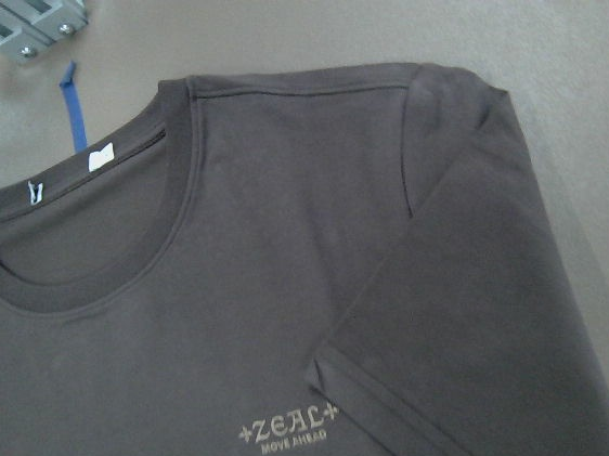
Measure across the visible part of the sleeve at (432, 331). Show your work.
Real size: about 12.7 cm
Edges: (304, 378), (568, 282)
Size in pixels = sqrt((568 - 304)^2 + (378 - 282)^2) = 281 px
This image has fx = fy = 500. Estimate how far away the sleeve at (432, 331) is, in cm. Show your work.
Distance = focal length * real size / size in pixels = 500 * 12.7 / 281 = 22.6 cm
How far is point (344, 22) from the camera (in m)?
0.271
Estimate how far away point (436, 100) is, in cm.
24.7
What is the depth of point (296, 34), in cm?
27.9
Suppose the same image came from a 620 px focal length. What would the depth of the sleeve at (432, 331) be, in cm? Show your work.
Distance = focal length * real size / size in pixels = 620 * 12.7 / 281 = 28.0 cm
